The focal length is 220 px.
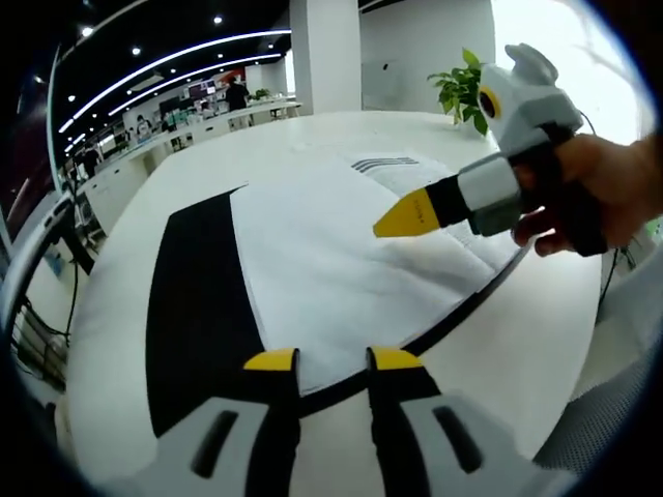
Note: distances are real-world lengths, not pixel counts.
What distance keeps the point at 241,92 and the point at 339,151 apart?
4.391 meters

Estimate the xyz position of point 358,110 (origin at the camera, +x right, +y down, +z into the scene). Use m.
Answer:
(0.353, -1.939, 2.602)

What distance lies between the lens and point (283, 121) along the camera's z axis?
81.5 centimetres

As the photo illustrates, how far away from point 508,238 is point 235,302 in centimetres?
27.1

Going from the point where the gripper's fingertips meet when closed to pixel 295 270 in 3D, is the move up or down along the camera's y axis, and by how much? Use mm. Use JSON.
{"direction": "up", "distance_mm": 40}

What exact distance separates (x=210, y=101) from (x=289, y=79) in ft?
9.532

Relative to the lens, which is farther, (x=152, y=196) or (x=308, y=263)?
(x=152, y=196)

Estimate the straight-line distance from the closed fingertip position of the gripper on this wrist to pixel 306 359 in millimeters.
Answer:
23

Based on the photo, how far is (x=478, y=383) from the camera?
0.097m

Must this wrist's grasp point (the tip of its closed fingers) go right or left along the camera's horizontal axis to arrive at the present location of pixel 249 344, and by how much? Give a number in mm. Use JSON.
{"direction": "left", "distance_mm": 61}

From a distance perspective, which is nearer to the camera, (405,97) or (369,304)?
(369,304)

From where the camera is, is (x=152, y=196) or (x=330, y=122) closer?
(x=152, y=196)

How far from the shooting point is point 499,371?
0.099 metres

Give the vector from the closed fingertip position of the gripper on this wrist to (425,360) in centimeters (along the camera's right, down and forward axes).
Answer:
(5.5, 1.3, 0.1)

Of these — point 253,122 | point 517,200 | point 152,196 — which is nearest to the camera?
point 517,200

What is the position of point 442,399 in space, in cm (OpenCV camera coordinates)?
(3.7, 5.1, 5.4)

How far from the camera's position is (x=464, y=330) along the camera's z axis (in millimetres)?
128

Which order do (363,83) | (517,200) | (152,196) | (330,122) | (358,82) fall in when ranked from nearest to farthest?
(517,200) → (152,196) → (330,122) → (358,82) → (363,83)

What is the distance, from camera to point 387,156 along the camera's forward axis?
0.358m

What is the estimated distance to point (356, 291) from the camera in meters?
0.155

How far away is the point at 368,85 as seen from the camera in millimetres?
2788

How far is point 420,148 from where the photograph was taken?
43.3 centimetres

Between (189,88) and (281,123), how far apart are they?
177.79 inches

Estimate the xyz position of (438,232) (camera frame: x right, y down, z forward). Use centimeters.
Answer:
(10.1, -1.6, 19.3)

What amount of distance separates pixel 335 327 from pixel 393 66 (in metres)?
3.506

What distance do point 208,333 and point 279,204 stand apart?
0.566 ft

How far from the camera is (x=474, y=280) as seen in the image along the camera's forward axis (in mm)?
149
